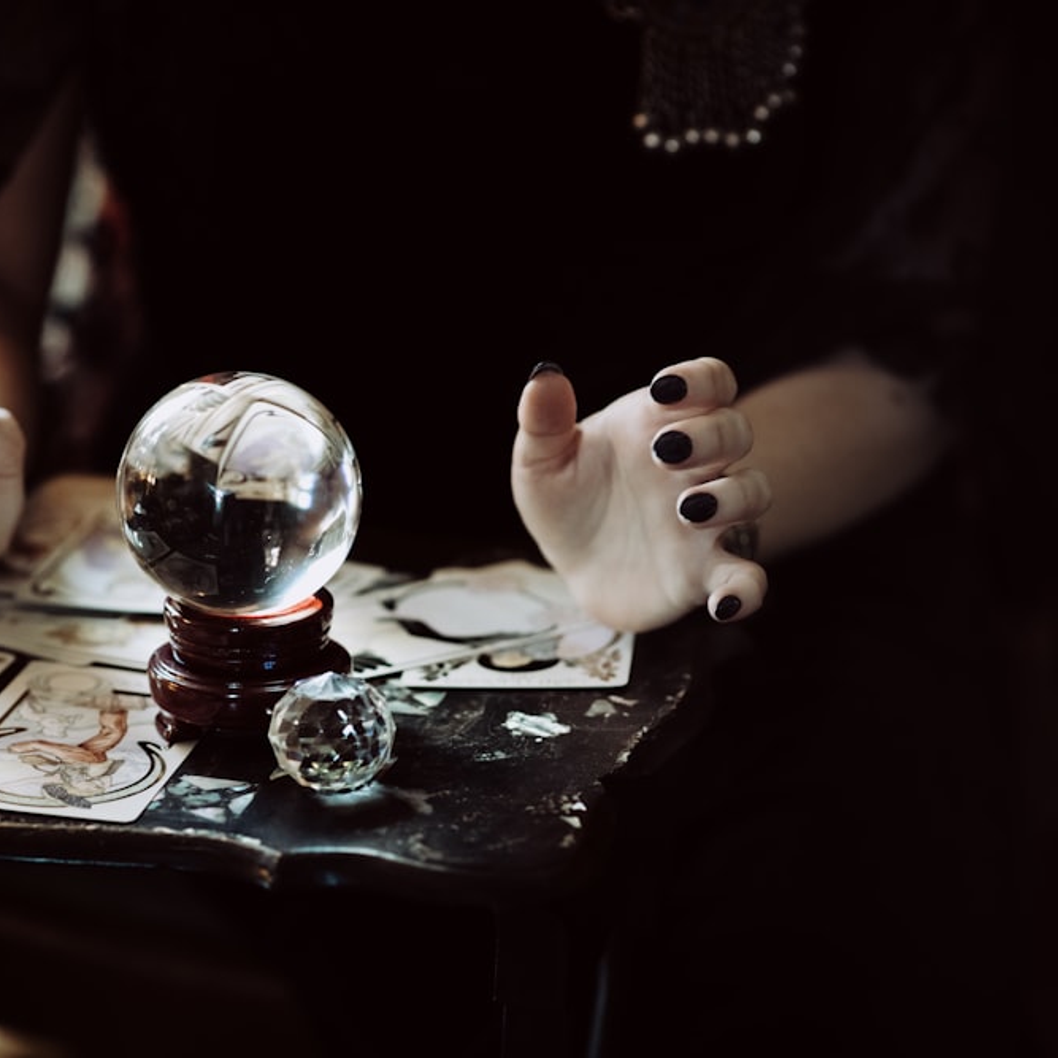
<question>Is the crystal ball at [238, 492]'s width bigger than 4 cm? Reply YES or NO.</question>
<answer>YES</answer>
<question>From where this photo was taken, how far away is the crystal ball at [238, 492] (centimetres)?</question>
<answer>81.1 cm</answer>
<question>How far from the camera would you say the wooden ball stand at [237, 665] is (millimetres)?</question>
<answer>849 mm</answer>
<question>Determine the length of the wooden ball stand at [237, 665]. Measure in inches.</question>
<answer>2.5 in</answer>
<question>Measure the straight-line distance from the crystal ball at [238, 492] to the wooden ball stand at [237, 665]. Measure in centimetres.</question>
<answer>6.8 cm</answer>
